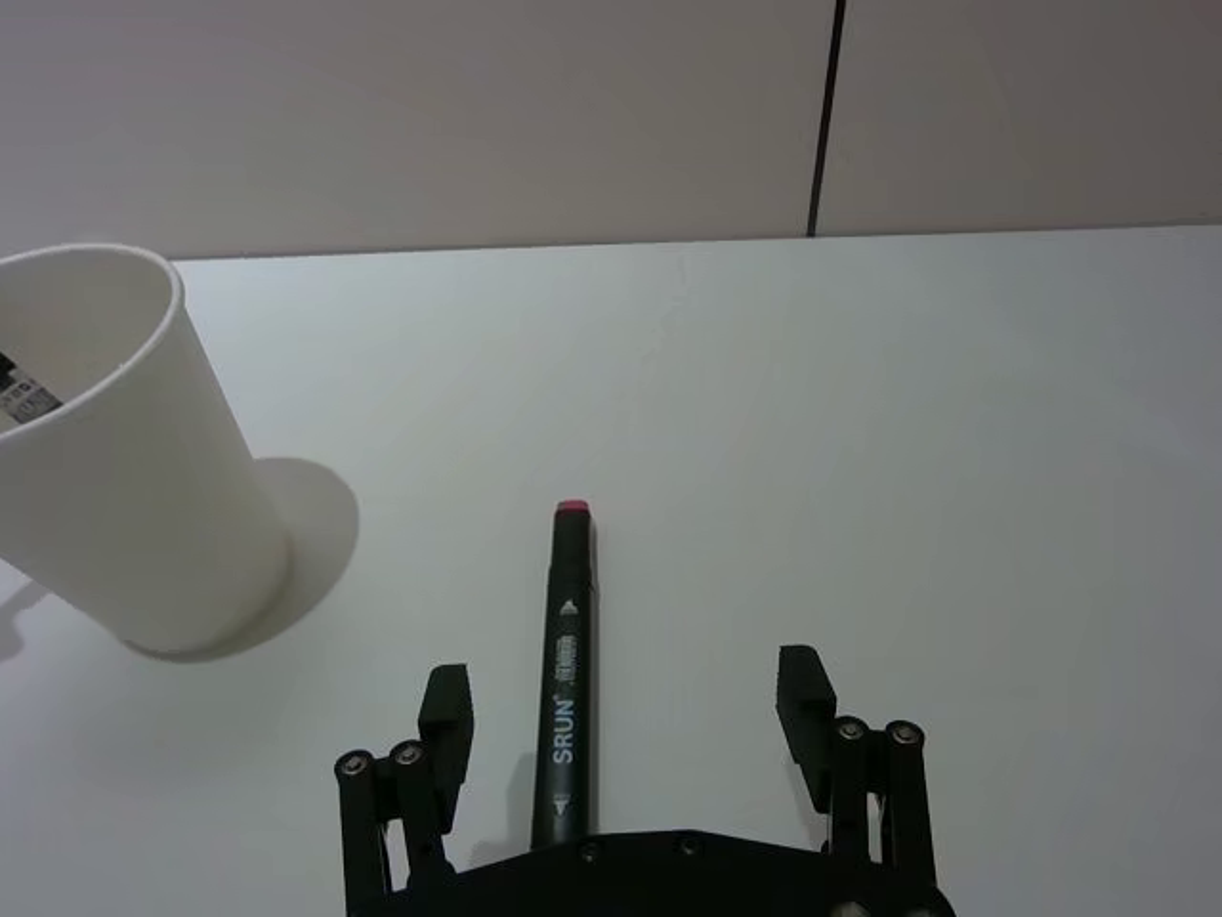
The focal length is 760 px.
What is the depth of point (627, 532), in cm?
28.1
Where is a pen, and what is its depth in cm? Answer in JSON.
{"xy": [562, 763], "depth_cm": 20.5}
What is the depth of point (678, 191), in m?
0.39
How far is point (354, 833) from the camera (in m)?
0.13
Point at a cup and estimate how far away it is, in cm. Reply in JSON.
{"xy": [138, 514], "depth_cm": 20.5}
